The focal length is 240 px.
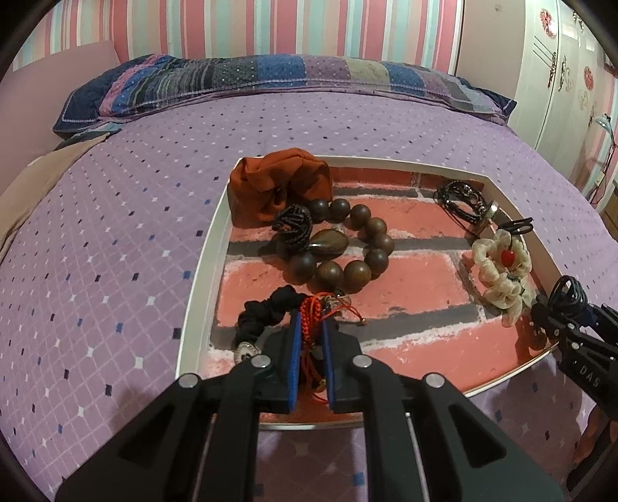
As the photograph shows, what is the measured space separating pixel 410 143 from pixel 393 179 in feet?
0.588

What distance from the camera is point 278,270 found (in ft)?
0.595

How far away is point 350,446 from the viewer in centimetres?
9.9

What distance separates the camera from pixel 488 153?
0.434 m

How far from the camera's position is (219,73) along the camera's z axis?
62.6 cm

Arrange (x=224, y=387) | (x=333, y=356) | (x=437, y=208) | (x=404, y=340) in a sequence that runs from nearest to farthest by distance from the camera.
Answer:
(x=224, y=387), (x=333, y=356), (x=404, y=340), (x=437, y=208)

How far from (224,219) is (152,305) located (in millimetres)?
94

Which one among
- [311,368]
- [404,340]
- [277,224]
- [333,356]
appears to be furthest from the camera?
[277,224]

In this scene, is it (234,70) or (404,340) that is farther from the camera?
(234,70)

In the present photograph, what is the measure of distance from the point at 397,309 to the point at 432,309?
0.099 ft

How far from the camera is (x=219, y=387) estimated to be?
67 mm

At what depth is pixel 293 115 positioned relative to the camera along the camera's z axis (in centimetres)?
46.0

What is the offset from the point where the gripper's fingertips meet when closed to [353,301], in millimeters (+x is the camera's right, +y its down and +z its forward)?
(32, 0, 35)

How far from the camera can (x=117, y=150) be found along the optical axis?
15.13 inches

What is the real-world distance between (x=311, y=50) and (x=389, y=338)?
154.8 centimetres

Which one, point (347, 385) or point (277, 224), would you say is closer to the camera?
point (347, 385)

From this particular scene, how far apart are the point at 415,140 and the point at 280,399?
48.0 cm

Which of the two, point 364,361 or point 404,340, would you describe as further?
point 404,340

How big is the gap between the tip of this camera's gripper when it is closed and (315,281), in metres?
0.040

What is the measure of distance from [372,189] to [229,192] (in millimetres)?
159

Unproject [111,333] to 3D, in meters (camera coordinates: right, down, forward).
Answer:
(-0.155, 0.063, 0.130)

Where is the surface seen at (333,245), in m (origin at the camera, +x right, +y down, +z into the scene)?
(0.019, -0.006, 0.179)

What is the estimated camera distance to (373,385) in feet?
0.208

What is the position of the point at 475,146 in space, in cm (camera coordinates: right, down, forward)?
(42.7, -27.4, 45.4)

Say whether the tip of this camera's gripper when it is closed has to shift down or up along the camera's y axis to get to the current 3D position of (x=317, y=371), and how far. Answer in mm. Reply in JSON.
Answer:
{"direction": "down", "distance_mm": 27}

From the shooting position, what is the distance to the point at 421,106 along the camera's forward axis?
2.281 ft

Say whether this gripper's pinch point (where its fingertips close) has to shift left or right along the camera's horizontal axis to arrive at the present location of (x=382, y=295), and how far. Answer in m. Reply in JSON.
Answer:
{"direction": "right", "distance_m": 0.055}
